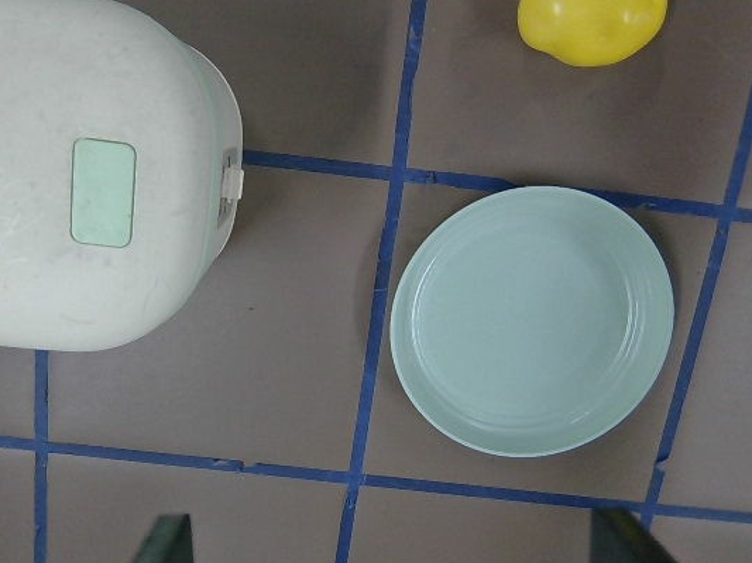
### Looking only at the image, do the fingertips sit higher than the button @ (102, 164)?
Nope

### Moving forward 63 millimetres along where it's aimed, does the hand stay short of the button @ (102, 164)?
Yep

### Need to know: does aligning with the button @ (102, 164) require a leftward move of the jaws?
Yep

